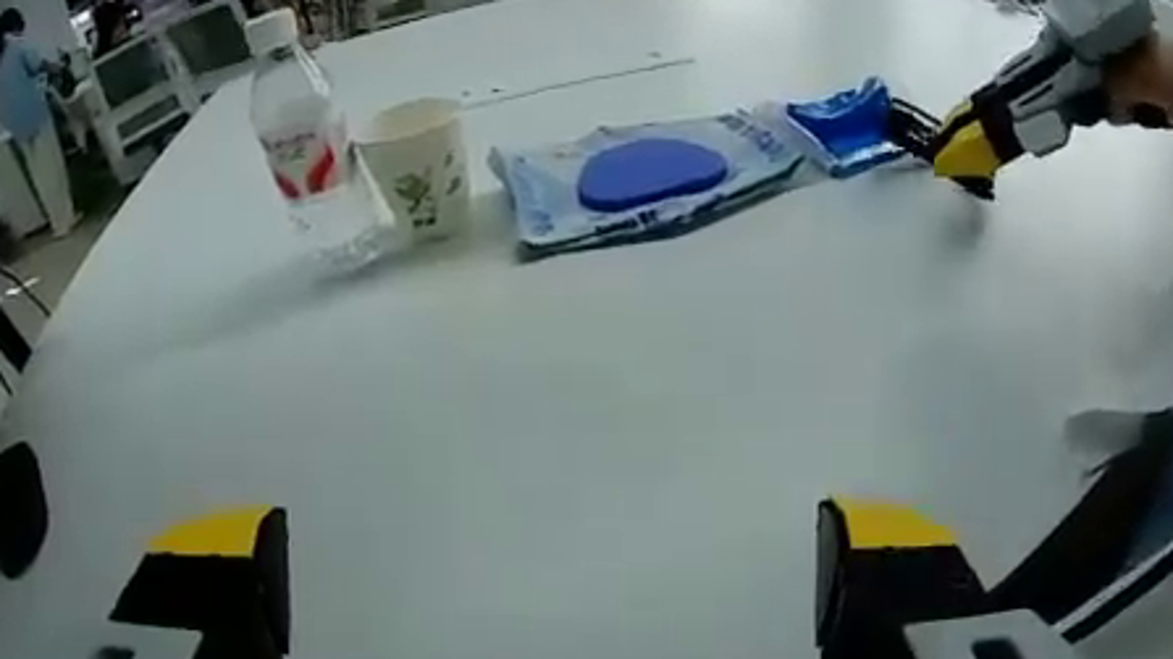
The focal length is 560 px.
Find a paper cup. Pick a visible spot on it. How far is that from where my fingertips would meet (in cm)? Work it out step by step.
Where the fingertips would meet: pixel (542, 481), depth ≈ 12.4 cm
Paper cup: pixel (410, 143), depth ≈ 32.4 cm
Ahead = object depth − fingertip depth = 32.4 − 12.4 = 20.0 cm
Right of the fingertips ≈ -8.4 cm
Down from the fingertips ≈ -12.6 cm
Distance = √(ahead² + right² + down²) = √(20.0² + (-8.4)² + (-12.6)²) = 25.1 cm
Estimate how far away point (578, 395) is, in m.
0.255
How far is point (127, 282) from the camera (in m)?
0.406
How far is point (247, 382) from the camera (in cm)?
28.7
